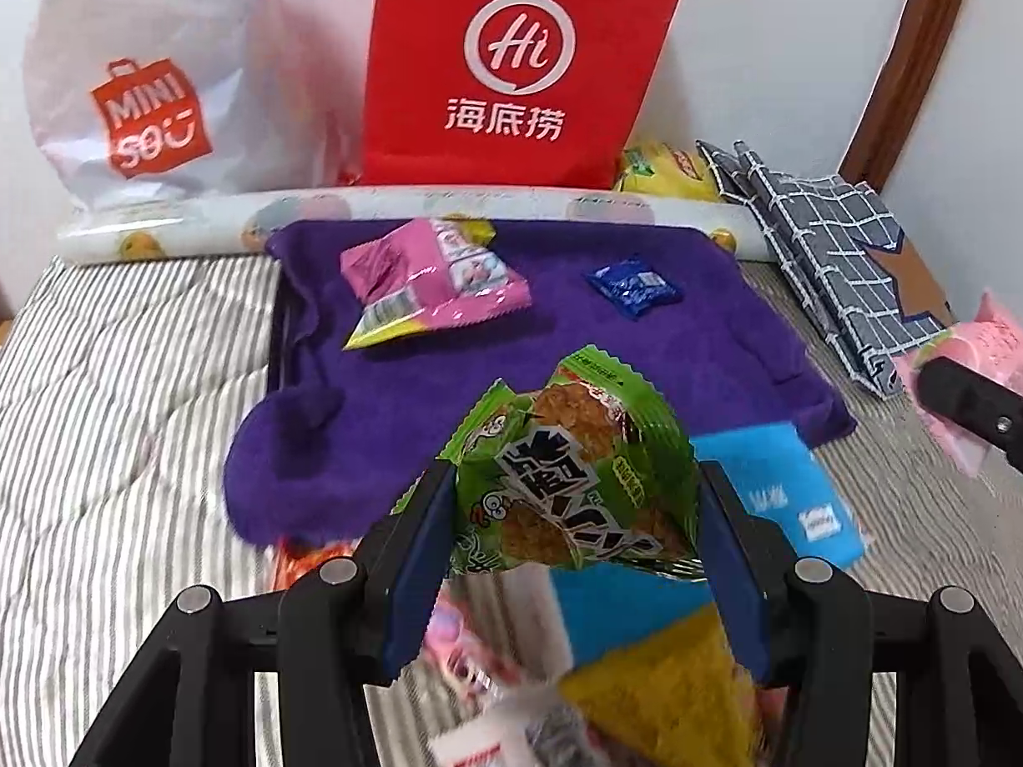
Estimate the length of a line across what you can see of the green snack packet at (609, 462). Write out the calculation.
Real span ≈ 5.0 cm
Opposite edges: (456, 471), (693, 458)
Span in pixels = √((693 − 456)² + (471 − 458)²) = 237 px
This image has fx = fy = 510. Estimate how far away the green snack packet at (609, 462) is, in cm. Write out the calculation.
Depth = focal length × real span / span in pixels = 510 × 5.0 / 237 = 10.8 cm
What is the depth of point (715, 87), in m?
0.551
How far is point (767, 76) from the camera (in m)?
0.556
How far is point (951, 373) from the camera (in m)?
0.139
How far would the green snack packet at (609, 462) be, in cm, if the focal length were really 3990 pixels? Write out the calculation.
Depth = focal length × real span / span in pixels = 3990 × 5.0 / 237 = 84.2 cm
